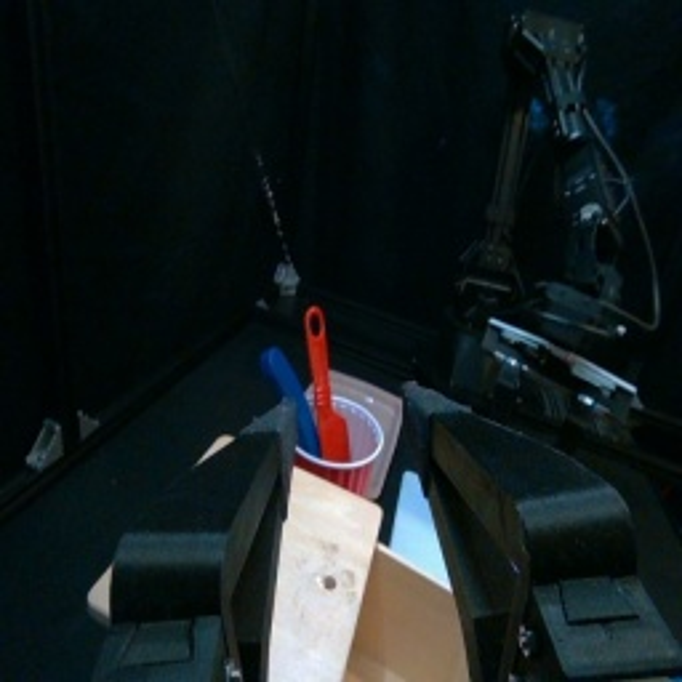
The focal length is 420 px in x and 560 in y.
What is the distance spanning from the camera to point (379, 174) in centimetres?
95.3

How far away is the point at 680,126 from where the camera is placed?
0.78 meters

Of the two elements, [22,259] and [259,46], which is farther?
[259,46]

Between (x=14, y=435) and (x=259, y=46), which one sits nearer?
(x=14, y=435)

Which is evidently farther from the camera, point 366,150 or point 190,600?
point 366,150

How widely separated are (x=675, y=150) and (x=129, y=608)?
40.65 inches

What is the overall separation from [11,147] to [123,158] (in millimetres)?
143

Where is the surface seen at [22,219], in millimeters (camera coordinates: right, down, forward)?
(-347, -100, 449)

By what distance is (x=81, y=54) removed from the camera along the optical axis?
0.47 meters

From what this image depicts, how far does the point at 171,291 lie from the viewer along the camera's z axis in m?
0.69

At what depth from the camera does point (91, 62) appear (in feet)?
1.60

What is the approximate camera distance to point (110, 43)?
1.658 feet

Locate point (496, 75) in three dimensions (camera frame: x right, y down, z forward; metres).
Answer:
(0.312, -0.400, 0.828)

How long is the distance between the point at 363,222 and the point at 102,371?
0.61 m

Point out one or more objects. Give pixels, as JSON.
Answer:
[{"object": "red toy knife", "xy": [318, 376]}]

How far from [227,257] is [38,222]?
1.239 feet

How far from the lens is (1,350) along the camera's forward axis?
0.46 metres

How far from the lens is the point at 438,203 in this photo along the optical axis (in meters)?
0.92
